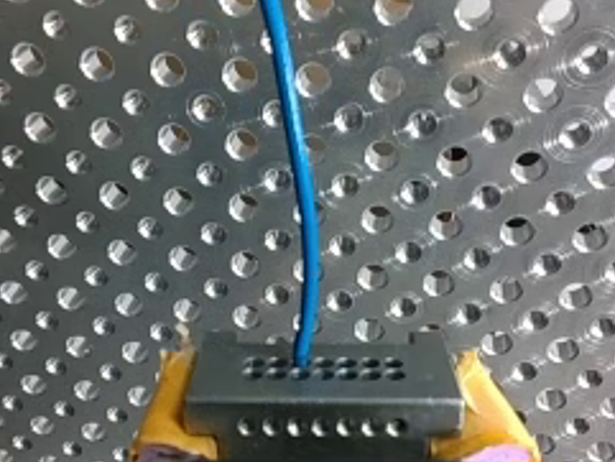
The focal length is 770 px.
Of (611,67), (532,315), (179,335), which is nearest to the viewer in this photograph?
(611,67)

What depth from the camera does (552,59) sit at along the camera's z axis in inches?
7.74

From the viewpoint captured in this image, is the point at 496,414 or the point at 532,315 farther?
the point at 532,315

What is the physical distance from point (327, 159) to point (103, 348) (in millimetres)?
109

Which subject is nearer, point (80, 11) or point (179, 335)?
point (80, 11)

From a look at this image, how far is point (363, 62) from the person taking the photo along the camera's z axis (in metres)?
0.20

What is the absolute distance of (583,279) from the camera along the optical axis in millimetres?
225

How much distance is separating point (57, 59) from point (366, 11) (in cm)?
8.7

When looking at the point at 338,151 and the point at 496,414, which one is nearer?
the point at 496,414

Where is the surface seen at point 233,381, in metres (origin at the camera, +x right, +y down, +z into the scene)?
(-0.012, 0.025, 0.126)

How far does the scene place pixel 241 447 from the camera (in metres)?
0.12

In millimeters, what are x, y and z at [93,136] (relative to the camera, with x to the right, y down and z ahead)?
(-63, -28, 227)

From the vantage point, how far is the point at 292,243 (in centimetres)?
23.4

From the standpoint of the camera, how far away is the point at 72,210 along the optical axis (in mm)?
240

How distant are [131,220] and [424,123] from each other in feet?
0.31

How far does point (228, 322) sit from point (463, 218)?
8.5 cm

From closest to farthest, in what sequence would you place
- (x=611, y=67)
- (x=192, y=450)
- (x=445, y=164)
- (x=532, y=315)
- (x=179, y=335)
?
1. (x=192, y=450)
2. (x=611, y=67)
3. (x=445, y=164)
4. (x=532, y=315)
5. (x=179, y=335)

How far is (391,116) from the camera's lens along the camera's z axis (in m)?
0.21

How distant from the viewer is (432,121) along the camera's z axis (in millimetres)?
210

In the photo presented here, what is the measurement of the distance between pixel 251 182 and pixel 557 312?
0.329 ft

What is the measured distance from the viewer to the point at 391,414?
121mm

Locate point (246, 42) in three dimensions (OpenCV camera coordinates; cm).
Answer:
(-1.6, -5.0, 20.6)

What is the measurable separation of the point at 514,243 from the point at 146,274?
0.378ft
